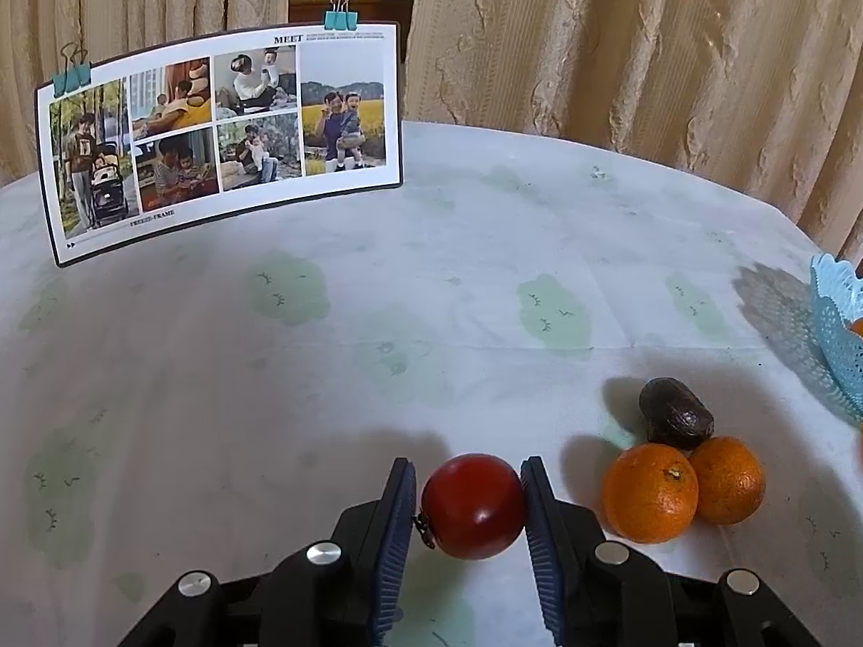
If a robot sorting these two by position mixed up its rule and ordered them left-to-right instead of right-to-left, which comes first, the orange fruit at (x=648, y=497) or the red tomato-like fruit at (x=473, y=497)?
The red tomato-like fruit.
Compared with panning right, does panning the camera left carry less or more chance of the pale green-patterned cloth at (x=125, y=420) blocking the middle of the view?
More.
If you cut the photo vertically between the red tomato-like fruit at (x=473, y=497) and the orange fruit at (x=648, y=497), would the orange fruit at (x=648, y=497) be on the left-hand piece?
No.
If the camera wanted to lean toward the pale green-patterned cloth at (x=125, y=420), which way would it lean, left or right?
Left.
